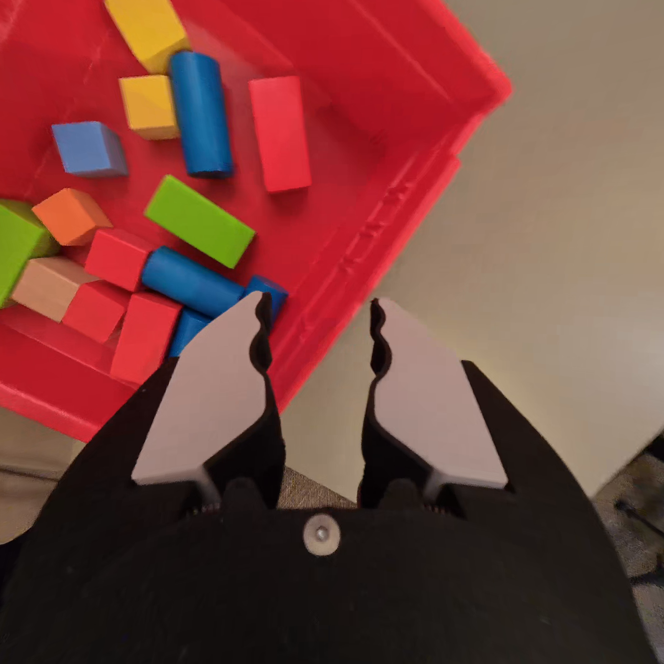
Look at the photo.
Operator: I need to know: is the surface at (132, 204) nearer the camera than the surface at (385, 249) is? Reply YES or NO.
Robot: NO
Operator: distance camera the surface at (445, 446)
Robot: Approximately 7.0 cm
Operator: how much behind the surface at (587, 349) is the surface at (641, 482)
Robot: Approximately 112.7 cm
Operator: Estimate the distance between the camera and the surface at (517, 459).
Robot: Approximately 6.8 cm
